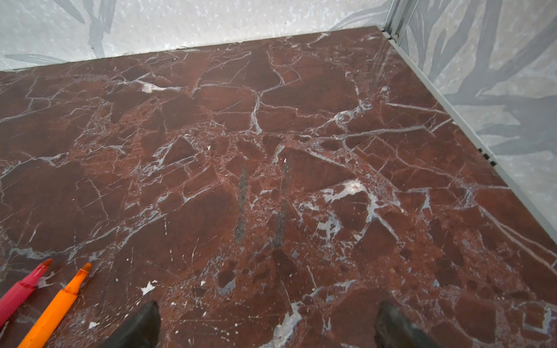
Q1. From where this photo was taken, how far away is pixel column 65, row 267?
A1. 20.6 cm

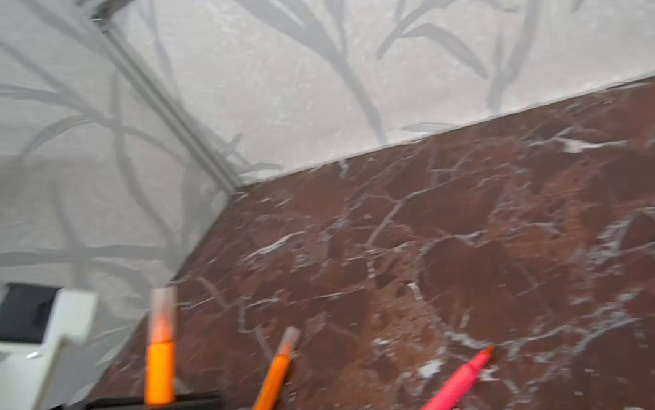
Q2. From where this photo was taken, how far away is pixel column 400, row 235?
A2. 51.5 cm

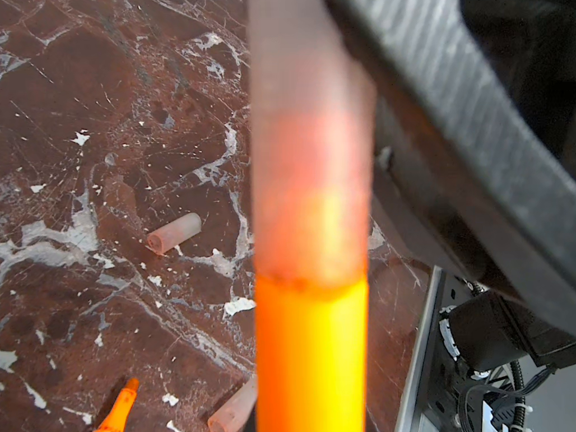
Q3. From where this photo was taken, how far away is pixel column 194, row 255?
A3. 27.9 cm

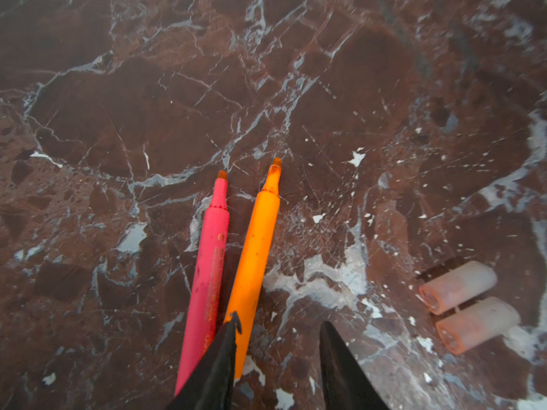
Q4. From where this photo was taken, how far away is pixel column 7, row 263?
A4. 14.7 cm

